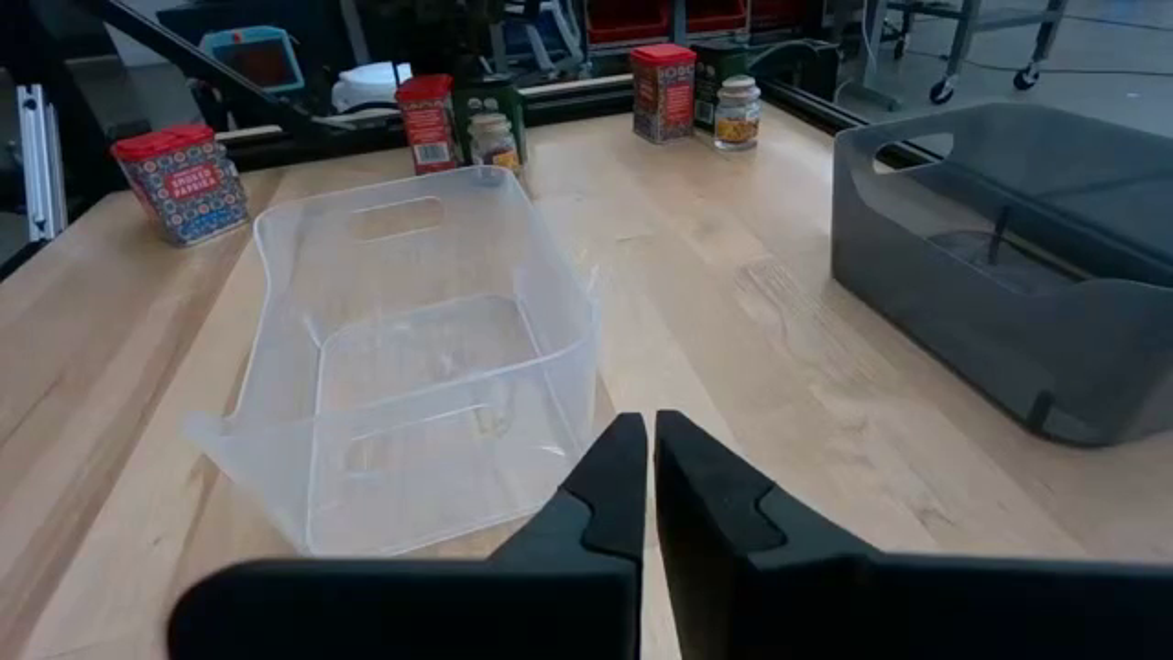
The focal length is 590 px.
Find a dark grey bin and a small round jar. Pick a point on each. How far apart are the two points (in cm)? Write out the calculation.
Dark grey bin: pixel (1003, 244), depth: about 37.8 cm
Small round jar: pixel (739, 107), depth: about 54.2 cm
Difference across the image: about 19.8 cm
Depth difference = 54.2 - 37.8 = 16.4 cm
Straight-line distance = sqrt(difference across the image^2 + depth difference^2) = sqrt(19.8^2 + 16.4^2) = 25.7 cm
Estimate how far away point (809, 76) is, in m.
0.722
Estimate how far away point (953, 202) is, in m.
0.385
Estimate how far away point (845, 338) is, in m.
0.318
